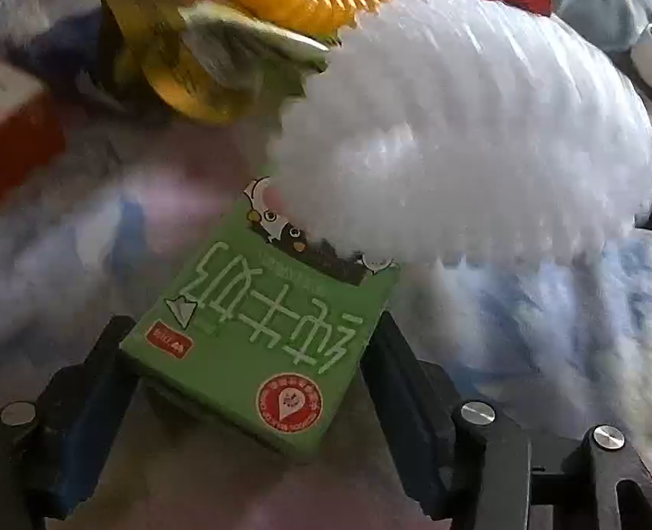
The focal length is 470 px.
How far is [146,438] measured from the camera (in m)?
0.11

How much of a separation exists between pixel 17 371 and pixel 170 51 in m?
0.10

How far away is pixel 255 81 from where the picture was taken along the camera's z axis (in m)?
0.14

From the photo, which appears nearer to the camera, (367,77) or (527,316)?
(367,77)

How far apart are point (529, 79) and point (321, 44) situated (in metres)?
0.09

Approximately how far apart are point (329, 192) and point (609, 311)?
5.77 inches

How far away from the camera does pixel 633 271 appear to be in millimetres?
179

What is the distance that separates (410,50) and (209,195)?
0.10m

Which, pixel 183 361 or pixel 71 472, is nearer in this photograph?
pixel 71 472

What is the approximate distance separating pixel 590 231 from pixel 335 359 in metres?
0.06

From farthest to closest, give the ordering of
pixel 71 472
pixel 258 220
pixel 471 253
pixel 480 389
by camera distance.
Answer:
pixel 480 389, pixel 258 220, pixel 471 253, pixel 71 472

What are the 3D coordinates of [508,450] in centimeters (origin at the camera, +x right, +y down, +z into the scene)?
(3.1, 3.1, 7.0)

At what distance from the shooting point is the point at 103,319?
125mm

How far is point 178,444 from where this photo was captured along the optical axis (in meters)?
0.11

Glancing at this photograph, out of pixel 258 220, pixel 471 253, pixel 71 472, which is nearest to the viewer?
pixel 71 472

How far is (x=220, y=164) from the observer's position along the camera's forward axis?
0.528ft

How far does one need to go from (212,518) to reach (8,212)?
120 millimetres

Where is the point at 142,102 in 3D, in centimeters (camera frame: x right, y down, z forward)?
(-6.6, -5.9, 15.7)

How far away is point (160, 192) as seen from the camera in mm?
148

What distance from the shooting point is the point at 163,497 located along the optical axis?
0.11 meters

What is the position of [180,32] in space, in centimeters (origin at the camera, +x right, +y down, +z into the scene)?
(-3.9, -6.4, 11.4)

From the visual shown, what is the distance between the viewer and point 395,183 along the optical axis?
7.6 cm

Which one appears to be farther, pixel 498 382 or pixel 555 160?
pixel 498 382
